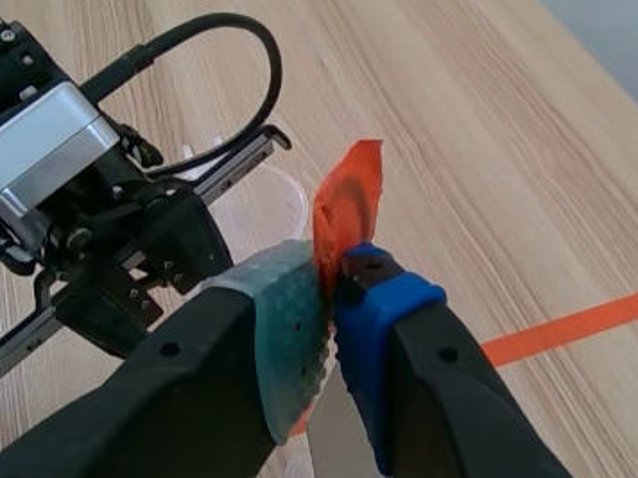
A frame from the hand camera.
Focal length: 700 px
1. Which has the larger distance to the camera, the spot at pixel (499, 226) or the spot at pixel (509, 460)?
the spot at pixel (499, 226)
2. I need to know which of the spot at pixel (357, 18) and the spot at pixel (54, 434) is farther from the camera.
the spot at pixel (357, 18)
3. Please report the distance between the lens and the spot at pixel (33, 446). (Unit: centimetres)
7.3 cm
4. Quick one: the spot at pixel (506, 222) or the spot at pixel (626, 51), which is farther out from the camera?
the spot at pixel (626, 51)
